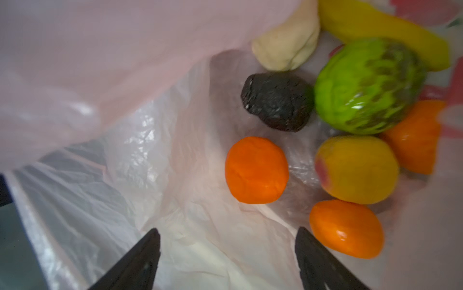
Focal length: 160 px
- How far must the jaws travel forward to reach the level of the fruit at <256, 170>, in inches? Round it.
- 3 inches
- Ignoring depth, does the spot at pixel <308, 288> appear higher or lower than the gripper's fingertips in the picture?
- lower
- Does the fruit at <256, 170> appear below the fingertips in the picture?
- no
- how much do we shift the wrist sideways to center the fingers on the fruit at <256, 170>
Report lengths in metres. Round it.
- right by 0.03 metres
